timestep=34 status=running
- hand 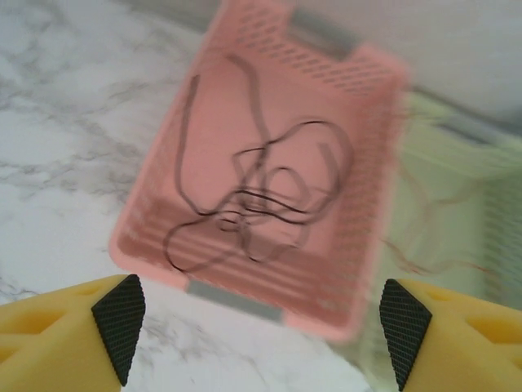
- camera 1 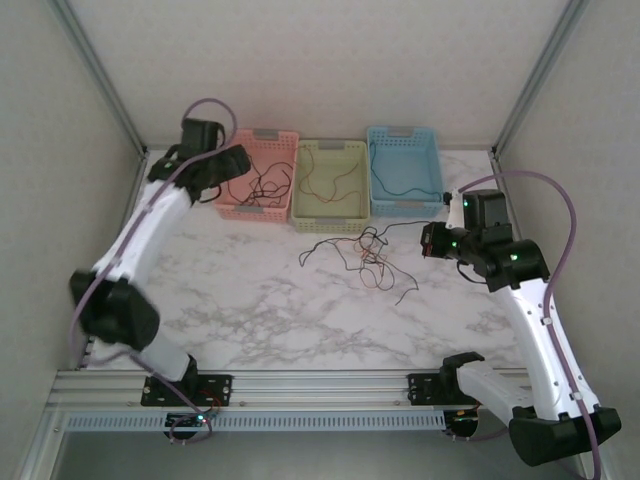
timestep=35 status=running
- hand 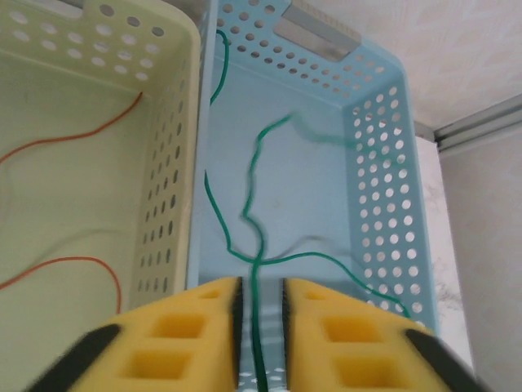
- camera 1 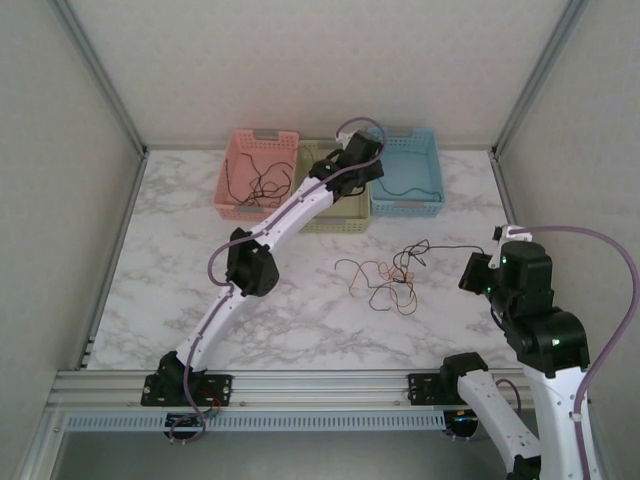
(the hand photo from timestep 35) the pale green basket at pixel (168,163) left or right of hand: left
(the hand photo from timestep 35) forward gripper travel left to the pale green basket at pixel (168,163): 11 cm
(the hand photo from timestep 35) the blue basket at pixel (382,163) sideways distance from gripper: right: 12 cm
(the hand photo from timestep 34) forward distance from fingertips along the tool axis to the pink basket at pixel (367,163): 25 cm
